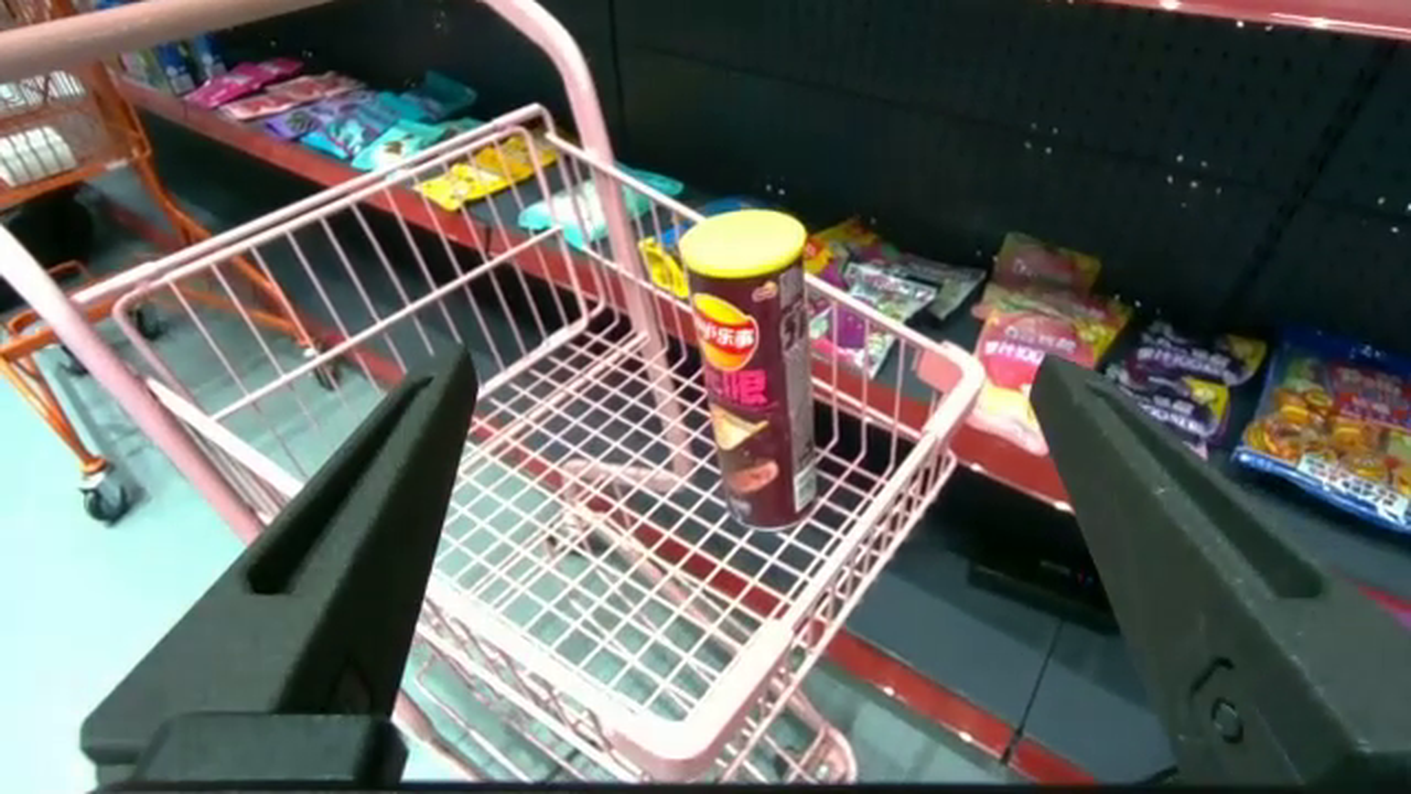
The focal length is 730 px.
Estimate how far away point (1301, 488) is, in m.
0.626
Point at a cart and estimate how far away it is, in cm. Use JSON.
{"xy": [71, 129], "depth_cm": 135.5}
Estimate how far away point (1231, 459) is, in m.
0.644
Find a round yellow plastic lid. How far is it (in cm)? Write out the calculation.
Location: (741, 243)
Endpoints: (680, 243), (803, 243)
Span in pixels = 803 - 680 = 123 px
Real span ≈ 6.7 cm
Distance from the camera = focal length × real span / span in pixels = 730 × 6.7 / 123 = 39.8 cm
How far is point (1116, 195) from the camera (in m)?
0.788
